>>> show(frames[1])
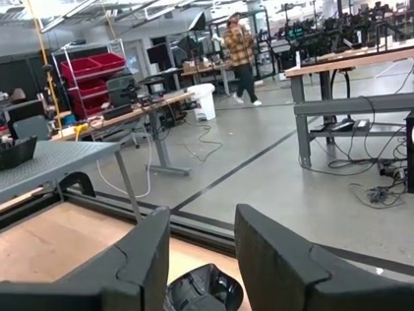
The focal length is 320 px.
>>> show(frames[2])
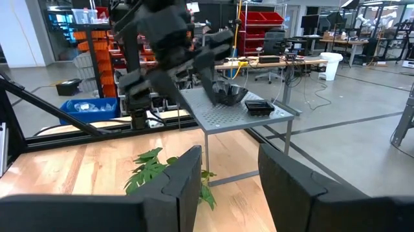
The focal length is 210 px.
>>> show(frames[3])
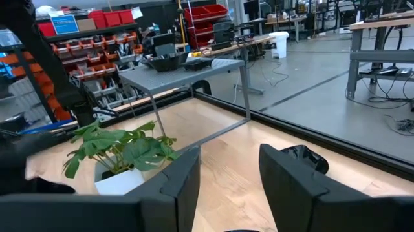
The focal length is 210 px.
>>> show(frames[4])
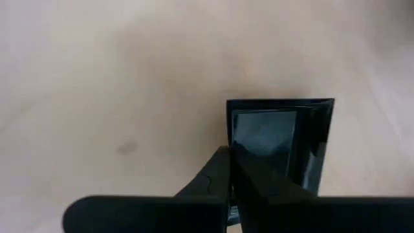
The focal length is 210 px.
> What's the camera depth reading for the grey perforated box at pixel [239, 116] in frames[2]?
The grey perforated box at pixel [239, 116] in frames[2] has a depth from the camera of 0.51 m.
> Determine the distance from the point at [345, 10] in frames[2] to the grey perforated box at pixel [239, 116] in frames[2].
The direct distance between the point at [345, 10] in frames[2] and the grey perforated box at pixel [239, 116] in frames[2] works out to 5.85 m.
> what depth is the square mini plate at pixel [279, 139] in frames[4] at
The distance between the lens and the square mini plate at pixel [279, 139] in frames[4] is 0.12 m.
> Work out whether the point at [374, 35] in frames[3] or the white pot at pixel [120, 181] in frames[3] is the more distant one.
As for the point at [374, 35] in frames[3] and the white pot at pixel [120, 181] in frames[3], the farther away is the point at [374, 35] in frames[3].
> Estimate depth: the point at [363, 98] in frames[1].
The point at [363, 98] in frames[1] lies at roughly 2.43 m from the camera.
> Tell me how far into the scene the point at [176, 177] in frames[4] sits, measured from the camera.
The camera is separated from the point at [176, 177] in frames[4] by 0.12 m.
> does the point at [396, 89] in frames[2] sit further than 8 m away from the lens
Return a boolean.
false
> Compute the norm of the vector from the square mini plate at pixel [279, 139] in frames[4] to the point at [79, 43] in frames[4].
As the crow flies, the square mini plate at pixel [279, 139] in frames[4] to the point at [79, 43] in frames[4] is 0.11 m.
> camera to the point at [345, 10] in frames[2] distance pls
The distance between the lens and the point at [345, 10] in frames[2] is 4.80 m.
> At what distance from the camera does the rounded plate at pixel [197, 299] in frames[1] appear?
From the lens, the rounded plate at pixel [197, 299] in frames[1] is about 0.32 m away.
